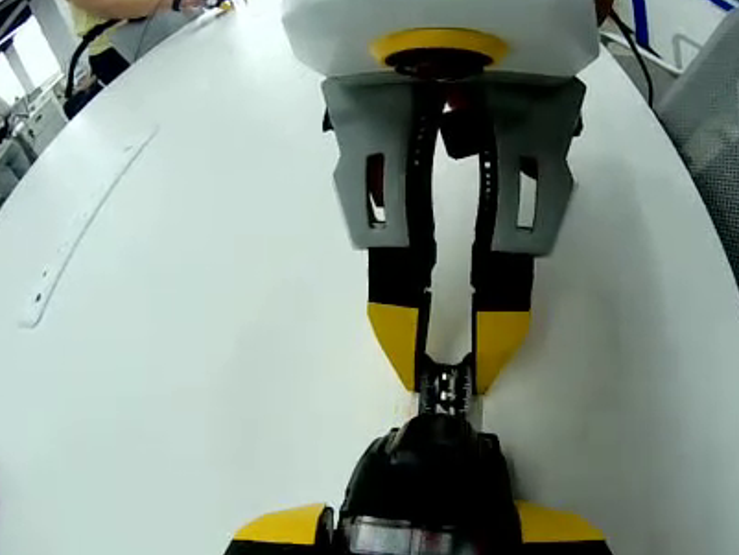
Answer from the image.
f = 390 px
(1) Is it the point at (x=424, y=338) or the point at (x=192, y=137) that's farther from the camera? Answer in JSON.
Solution: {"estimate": "point at (x=192, y=137)"}
(2) depth of the point at (x=428, y=284)
(Unit: centimeters) A rough figure will do. Answer in JSON.
Solution: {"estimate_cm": 15}
(3) depth from camera for the point at (x=699, y=439)
(Unit: centimeters) A rough figure will do. Answer in JSON.
Solution: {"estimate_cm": 13}
(4) Could you estimate how far the point at (x=196, y=188) is from the camera in centimeters? A rough figure will do. Answer in JSON.
Solution: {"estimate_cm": 33}
(5) From where the camera sits, does the point at (x=703, y=155) lie nearer than the point at (x=719, y=347)? Answer in JSON.
Solution: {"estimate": false}
(6) How far is the point at (x=424, y=338) from the point at (x=719, y=347) in centimeters? A rough figure will do. Answer in JSON.
Solution: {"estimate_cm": 17}
